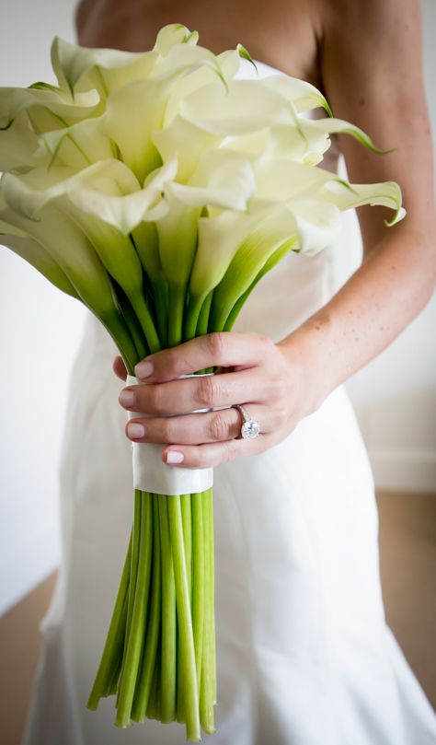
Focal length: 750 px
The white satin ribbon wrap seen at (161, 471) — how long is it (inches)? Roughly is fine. close to 3 in
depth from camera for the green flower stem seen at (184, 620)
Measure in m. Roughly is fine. Roughly 0.43 m.
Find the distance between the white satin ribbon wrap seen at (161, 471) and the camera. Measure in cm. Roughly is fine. 42 cm.
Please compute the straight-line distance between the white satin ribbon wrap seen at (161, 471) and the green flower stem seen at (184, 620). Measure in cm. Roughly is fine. Approximately 9 cm.
